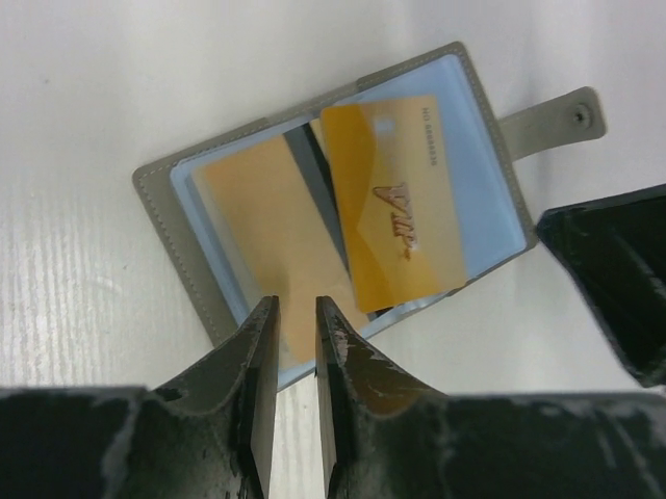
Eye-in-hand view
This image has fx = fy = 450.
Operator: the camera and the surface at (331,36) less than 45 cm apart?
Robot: Yes
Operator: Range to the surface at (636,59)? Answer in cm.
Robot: 24.8
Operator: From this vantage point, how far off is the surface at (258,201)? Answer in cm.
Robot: 17.4
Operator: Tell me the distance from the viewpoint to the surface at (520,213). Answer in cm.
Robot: 22.1
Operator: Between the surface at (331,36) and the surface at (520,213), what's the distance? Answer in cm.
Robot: 12.0
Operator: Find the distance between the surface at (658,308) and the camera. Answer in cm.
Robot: 14.8
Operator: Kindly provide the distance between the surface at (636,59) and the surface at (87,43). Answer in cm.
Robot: 26.8
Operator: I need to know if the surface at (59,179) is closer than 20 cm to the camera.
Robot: Yes
